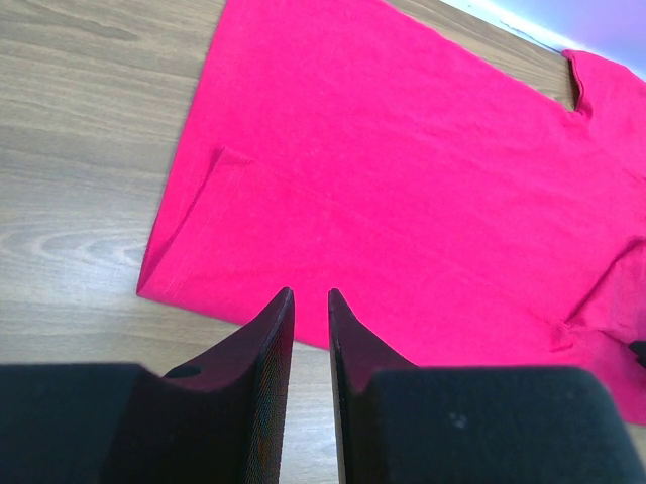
lateral move to align with the red cloth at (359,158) (m; count right as positive): 0.038
axial distance tip to the red cloth (m): 0.212
